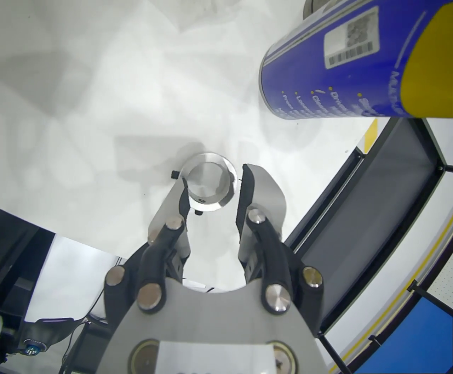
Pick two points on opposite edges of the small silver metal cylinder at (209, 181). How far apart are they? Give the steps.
True size ≈ 5.0 cm
Edge pixels: (198, 153), (221, 208)
Size in pixels = √((221 - 198)² + (208 - 153)²) = 60 px
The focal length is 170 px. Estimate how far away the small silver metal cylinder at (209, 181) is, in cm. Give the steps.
Distance = focal length · true size / size in pixels = 170 · 5.0 / 60 = 14.2 cm
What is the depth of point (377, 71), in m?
0.057
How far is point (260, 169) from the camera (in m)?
0.116
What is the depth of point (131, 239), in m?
0.155
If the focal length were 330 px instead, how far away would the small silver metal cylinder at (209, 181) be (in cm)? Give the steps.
Distance = focal length · true size / size in pixels = 330 · 5.0 / 60 = 27.5 cm
